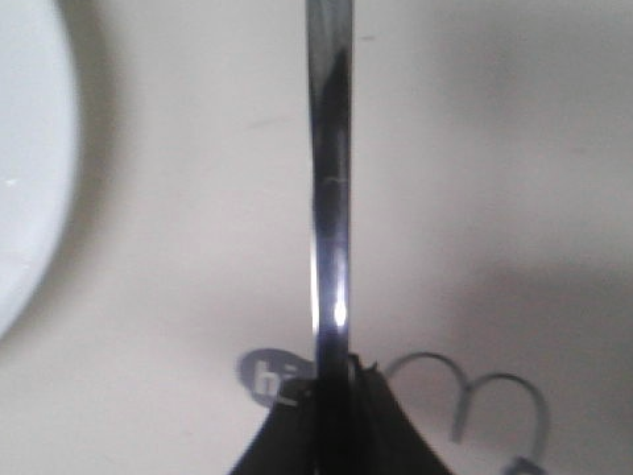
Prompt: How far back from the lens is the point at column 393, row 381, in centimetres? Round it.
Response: About 19cm.

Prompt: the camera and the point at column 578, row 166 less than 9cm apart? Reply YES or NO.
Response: NO.

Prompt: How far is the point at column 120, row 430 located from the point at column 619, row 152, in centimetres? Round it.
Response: About 16cm.

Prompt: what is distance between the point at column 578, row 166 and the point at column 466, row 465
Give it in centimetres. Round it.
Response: About 9cm.

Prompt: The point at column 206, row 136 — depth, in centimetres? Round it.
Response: About 19cm.

